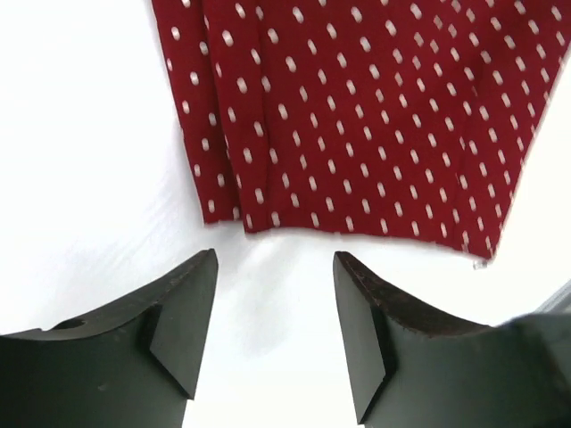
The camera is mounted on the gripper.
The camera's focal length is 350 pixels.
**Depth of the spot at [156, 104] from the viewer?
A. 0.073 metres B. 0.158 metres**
B. 0.158 metres

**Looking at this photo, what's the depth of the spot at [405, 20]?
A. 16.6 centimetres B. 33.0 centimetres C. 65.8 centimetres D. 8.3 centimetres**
A. 16.6 centimetres

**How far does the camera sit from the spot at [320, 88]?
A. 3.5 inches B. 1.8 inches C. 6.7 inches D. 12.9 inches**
C. 6.7 inches

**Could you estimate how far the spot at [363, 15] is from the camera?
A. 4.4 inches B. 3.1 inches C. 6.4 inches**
C. 6.4 inches

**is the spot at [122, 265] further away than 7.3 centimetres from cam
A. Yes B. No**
A. Yes

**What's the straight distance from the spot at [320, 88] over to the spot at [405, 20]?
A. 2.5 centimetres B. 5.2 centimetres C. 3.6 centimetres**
B. 5.2 centimetres

